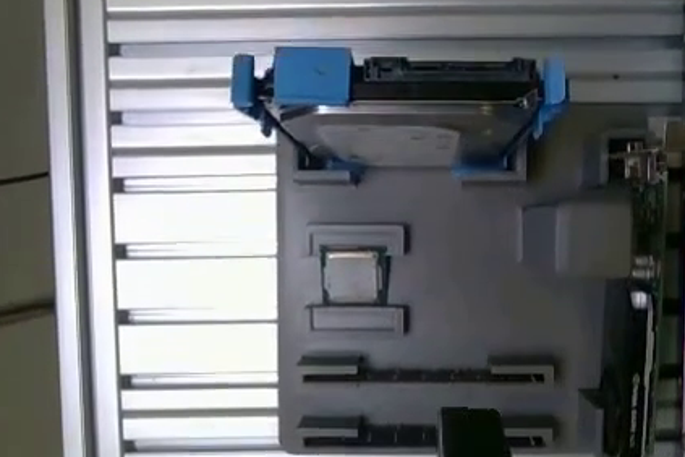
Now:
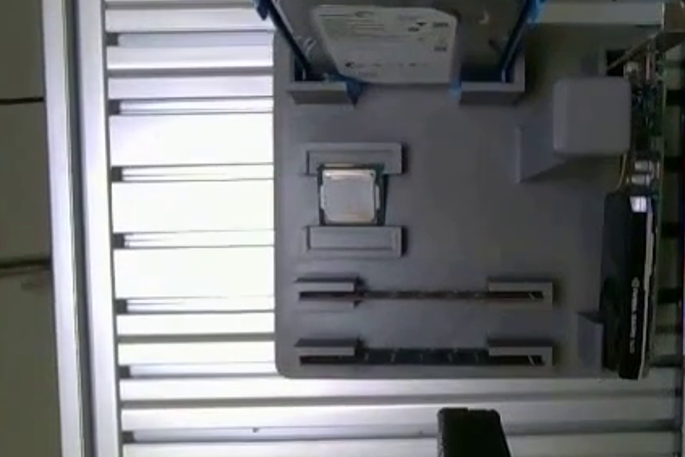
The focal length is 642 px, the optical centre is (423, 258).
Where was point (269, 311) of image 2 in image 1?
[272, 387]
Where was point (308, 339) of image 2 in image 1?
[311, 417]
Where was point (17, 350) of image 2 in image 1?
[18, 373]
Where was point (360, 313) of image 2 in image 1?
[363, 392]
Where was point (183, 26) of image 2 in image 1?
[187, 105]
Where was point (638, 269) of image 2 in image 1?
[639, 365]
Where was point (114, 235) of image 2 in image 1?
[118, 311]
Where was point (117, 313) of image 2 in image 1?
[121, 388]
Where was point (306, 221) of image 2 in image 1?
[310, 300]
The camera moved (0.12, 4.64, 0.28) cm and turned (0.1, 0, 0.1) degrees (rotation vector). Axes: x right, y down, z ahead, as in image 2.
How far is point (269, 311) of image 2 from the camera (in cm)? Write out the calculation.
Same point in image 1: (272, 387)
Lens distortion: small
Corrected for the turn = (272, 387) rotated by (-0.1, 0, -0.1) degrees = (272, 388)
Disparity in y = 388 - 311 = 77 px
Pixels from centre = 388 - 258 = 130 px
Depth = (focal length * move down - pixels from centre * move ahead) / disparity = (642 * 4.64 - 130 * 0.28) / 77 = (2978.88 - 36.4) / 77 = 2942.48 / 77 = 38.2 cm
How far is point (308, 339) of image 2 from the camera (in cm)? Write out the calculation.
Same point in image 1: (311, 417)
Lens distortion: small
Corrected for the turn = (311, 417) rotated by (-0.1, 0, -0.1) degrees = (311, 418)
Disparity in y = 418 - 339 = 79 px
Pixels from centre = 418 - 258 = 160 px
Depth = (focal length * move down - pixels from centre * move ahead) / disparity = (642 * 4.64 - 160 * 0.28) / 79 = (2978.88 - 44.8) / 79 = 2934.08 / 79 = 37.1 cm
